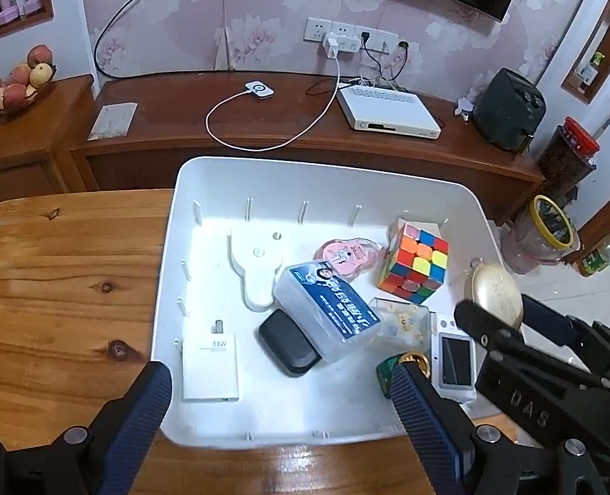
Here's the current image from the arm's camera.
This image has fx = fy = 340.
1. At what distance from the camera does point (x=355, y=356) appear (metres)?
About 0.299 m
2. Give me the range from the camera to point (x=465, y=397). Report lengths in metres.
About 0.267 m
3. Judging from the image, how far is point (x=51, y=200) from point (x=198, y=3) (metres)?
About 0.860 m
4. Estimate the camera's range to point (x=198, y=3). Report lengths in metres.
About 0.807 m
5. Report the depth value at point (x=69, y=207). Report lengths in metres.
About 0.327 m
